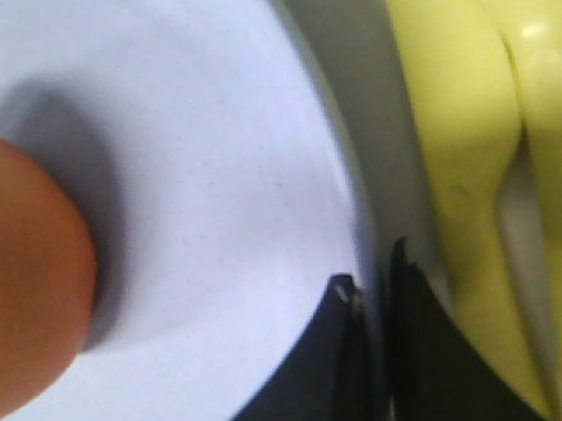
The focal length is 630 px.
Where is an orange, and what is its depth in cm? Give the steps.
Position in the image: (26, 245)
Endpoints: (27, 155), (27, 401)
Apparent size = 401 − 155 = 246 px
Physical size ≈ 6.0 cm
Distance = focal length × physical size ÷ apparent size = 630 × 6.0 ÷ 246 = 15.4 cm
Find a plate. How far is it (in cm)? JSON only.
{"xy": [128, 50], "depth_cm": 15.8}
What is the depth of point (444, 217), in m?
0.12
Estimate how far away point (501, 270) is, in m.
0.12
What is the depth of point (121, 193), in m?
0.17
